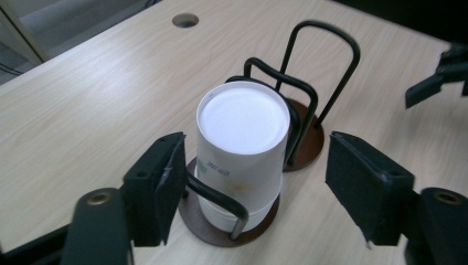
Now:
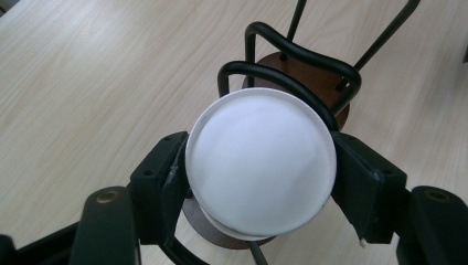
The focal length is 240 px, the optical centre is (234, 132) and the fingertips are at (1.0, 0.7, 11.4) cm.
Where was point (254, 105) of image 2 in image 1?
[244, 94]
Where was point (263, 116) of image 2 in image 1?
[250, 102]
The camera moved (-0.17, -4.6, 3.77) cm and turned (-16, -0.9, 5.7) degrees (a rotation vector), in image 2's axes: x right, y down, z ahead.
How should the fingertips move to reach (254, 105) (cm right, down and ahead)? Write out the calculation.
Match in image 1: (244, 94)
Lens distortion: small
With the camera's turn undone = (244, 94) rotated by (16, 0.9, -5.7) degrees = (241, 19)
Disparity in y = 19 - 105 = -86 px
Pixels from centre = 19 - 132 = -113 px
Depth = (focal length * move down - pixels from centre * move ahead) / disparity = (240 * (-4.6) - (-113) * 3.77) / (-86) = (-1104 - (-426.01)) / (-86) = -677.99 / (-86) = 7.9 cm
Right of the camera = (x - centre x) * depth / focal length = (254 - 234) * 7.9 / 240 = 0.7 cm
Down from the camera = (y - centre y) * depth / focal length = (105 - 132) * 7.9 / 240 = -0.9 cm
Offset = (right, down, depth) - fingertips = (0.7, -0.9, 7.9) - (1.0, 0.7, 11.4) = (-0.3, -1.6, -3.5) cm
Between the fingers? no
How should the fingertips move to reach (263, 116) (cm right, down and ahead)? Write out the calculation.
Match in image 1: (250, 102)
Lens distortion: small
With the camera's turn undone = (250, 102) rotated by (16, 0.9, -5.7) degrees = (248, 28)
Disparity in y = 28 - 116 = -88 px
Pixels from centre = 28 - 132 = -104 px
Depth = (focal length * move down - pixels from centre * move ahead) / disparity = (240 * (-4.6) - (-104) * 3.77) / (-88) = (-1104 - (-392.08)) / (-88) = -711.92 / (-88) = 8.1 cm
Right of the camera = (x - centre x) * depth / focal length = (263 - 234) * 8.1 / 240 = 1.0 cm
Down from the camera = (y - centre y) * depth / focal length = (116 - 132) * 8.1 / 240 = -0.5 cm
Offset = (right, down, depth) - fingertips = (1.0, -0.5, 8.1) - (1.0, 0.7, 11.4) = (0.0, -1.2, -3.3) cm
Between the fingers? no
